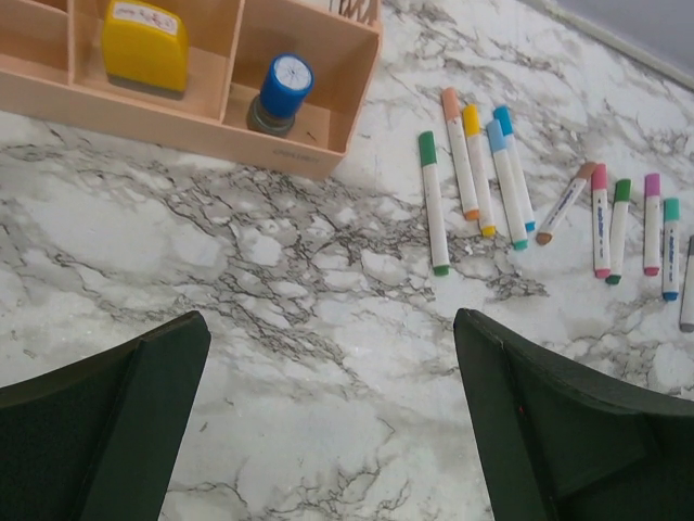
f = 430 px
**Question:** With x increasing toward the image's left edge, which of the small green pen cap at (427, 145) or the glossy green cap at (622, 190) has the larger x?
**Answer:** the small green pen cap

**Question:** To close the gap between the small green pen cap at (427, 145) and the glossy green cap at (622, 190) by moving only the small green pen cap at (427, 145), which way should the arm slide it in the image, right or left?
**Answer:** right

